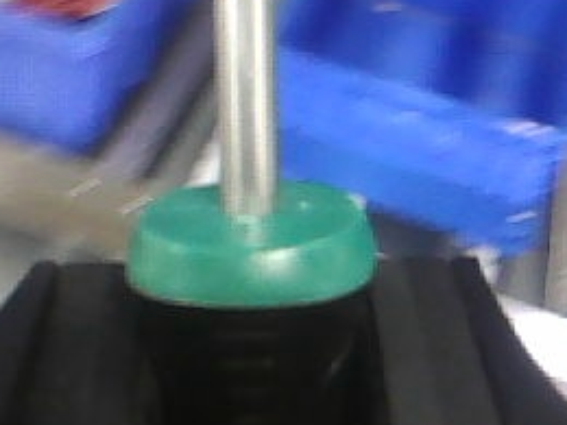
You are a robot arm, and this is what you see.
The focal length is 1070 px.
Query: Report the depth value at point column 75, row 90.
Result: 41.0 inches
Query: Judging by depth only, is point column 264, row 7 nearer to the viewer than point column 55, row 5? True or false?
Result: True
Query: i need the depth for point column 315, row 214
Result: 4.3 inches
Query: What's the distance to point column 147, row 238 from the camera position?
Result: 4.1 inches
